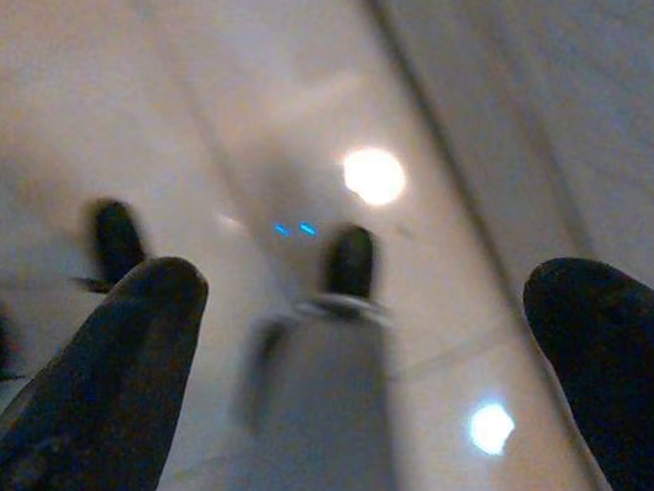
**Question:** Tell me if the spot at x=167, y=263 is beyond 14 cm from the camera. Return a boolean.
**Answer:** false

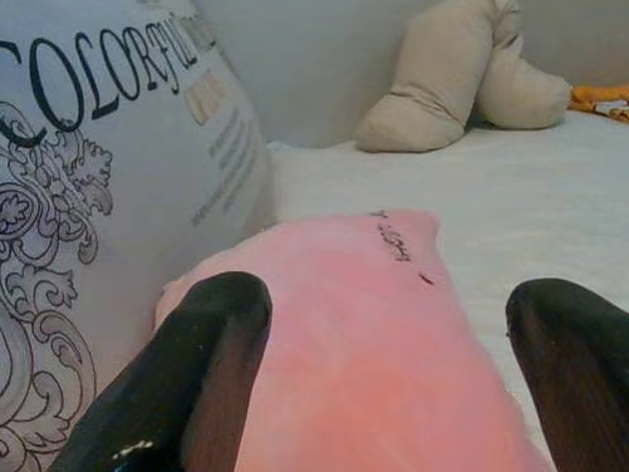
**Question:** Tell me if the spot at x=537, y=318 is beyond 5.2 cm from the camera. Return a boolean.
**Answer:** true

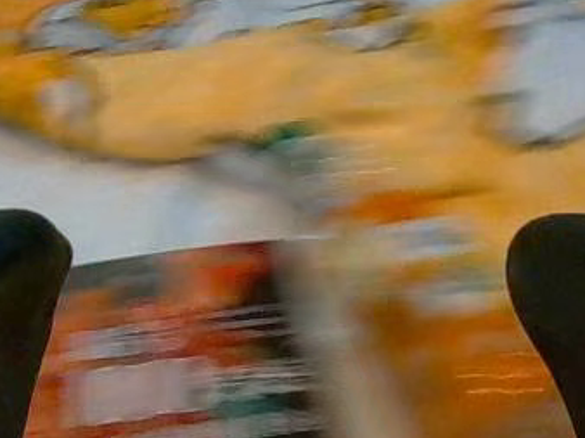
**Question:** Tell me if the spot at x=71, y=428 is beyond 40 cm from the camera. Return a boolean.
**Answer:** false

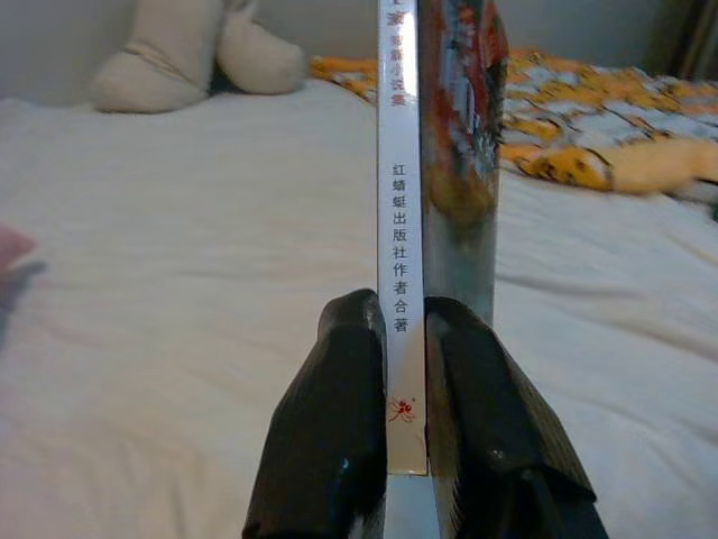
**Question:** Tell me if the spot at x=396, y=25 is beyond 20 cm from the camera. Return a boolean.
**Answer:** false

